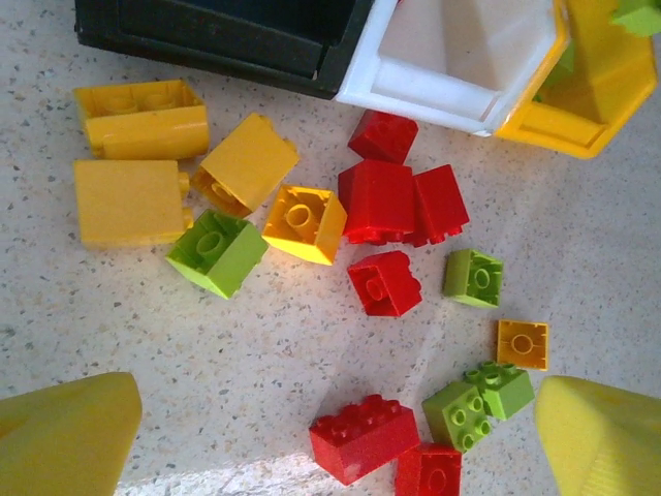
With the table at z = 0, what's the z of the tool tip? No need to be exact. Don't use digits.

One hundred twenty-one millimetres

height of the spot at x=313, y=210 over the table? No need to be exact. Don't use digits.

Sixteen millimetres

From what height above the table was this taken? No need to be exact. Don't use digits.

Two hundred six millimetres

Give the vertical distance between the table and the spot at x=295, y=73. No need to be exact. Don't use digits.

Thirty-four millimetres

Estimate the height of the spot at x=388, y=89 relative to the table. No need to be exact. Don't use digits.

Thirty-eight millimetres

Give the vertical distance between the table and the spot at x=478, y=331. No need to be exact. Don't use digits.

Zero millimetres

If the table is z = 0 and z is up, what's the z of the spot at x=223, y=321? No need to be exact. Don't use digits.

Zero millimetres

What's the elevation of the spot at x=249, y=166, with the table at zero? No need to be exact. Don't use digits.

Thirty-two millimetres

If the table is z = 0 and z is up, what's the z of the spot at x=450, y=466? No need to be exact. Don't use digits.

Twenty-two millimetres

